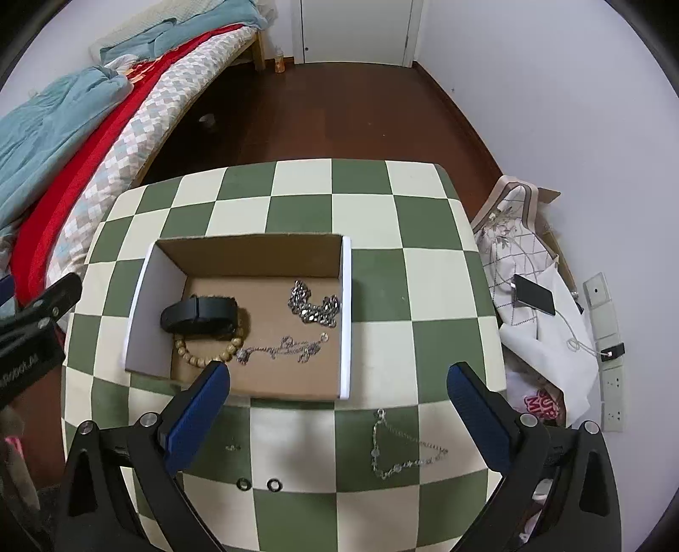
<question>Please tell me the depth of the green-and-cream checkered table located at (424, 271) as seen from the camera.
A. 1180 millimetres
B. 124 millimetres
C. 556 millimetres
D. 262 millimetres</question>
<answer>D. 262 millimetres</answer>
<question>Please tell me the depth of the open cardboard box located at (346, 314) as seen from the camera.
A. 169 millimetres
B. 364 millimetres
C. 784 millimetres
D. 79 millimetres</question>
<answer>A. 169 millimetres</answer>
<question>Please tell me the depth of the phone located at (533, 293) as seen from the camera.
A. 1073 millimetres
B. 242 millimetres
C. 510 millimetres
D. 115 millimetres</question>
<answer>C. 510 millimetres</answer>
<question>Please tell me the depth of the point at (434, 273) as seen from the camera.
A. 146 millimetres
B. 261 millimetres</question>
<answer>B. 261 millimetres</answer>
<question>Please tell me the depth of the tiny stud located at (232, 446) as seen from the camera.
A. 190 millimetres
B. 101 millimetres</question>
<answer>A. 190 millimetres</answer>
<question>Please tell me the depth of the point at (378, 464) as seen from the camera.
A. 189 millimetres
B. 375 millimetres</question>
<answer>A. 189 millimetres</answer>
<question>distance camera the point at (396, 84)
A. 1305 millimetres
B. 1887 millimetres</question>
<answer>A. 1305 millimetres</answer>
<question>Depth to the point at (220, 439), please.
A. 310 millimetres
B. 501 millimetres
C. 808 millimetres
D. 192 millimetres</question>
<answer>D. 192 millimetres</answer>
